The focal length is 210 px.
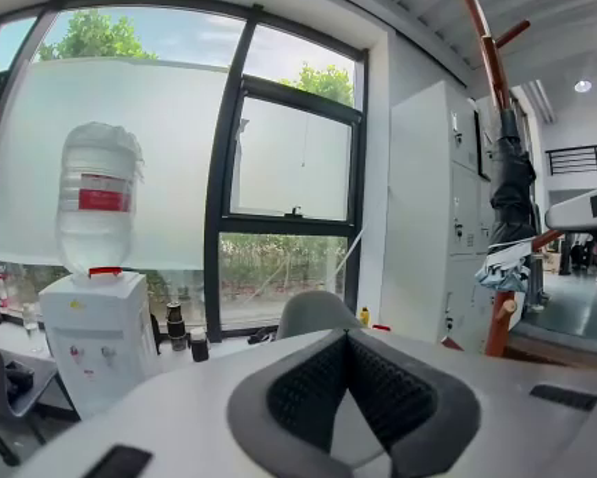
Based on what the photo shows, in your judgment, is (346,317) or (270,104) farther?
(270,104)

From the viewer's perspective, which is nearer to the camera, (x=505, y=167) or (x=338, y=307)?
(x=505, y=167)

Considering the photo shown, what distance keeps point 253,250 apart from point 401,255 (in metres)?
0.85

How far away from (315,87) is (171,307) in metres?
1.63

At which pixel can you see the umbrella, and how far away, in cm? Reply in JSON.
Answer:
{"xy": [509, 188], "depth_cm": 17.4}

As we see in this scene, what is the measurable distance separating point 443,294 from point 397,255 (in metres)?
0.34

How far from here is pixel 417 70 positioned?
3.911 ft

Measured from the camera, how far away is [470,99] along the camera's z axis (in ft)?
2.76

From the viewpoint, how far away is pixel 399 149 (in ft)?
3.44

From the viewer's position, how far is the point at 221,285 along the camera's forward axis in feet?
3.98

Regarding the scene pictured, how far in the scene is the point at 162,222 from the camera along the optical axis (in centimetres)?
109.6

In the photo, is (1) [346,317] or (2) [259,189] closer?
(1) [346,317]

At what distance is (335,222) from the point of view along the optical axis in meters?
1.39

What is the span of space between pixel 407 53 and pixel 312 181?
52.65 inches

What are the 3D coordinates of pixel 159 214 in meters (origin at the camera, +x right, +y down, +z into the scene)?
(-0.771, -0.128, 1.088)

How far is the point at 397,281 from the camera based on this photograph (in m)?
1.05

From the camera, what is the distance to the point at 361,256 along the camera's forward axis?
1391 millimetres

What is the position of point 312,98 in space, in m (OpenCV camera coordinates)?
(0.058, -0.929, 1.221)
